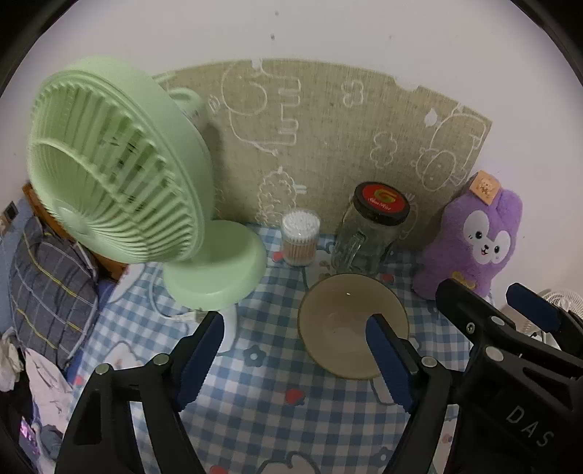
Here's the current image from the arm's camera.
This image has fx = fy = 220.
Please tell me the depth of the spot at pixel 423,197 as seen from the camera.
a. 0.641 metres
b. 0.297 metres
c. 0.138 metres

b

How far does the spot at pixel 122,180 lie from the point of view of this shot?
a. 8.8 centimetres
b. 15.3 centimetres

a

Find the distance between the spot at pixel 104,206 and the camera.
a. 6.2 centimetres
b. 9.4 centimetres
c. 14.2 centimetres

b

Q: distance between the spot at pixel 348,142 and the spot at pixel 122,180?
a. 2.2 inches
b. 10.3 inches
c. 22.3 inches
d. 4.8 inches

b

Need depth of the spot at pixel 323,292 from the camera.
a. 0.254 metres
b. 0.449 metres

a

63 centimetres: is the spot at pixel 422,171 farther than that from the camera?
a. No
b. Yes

a

